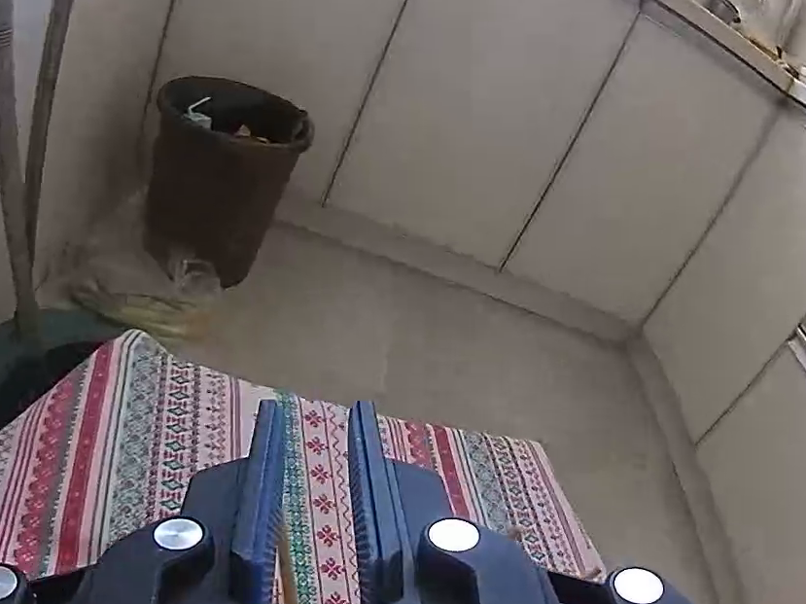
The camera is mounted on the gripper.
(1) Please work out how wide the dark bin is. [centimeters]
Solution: approx. 21.4 cm
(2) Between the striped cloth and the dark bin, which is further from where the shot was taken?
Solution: the dark bin
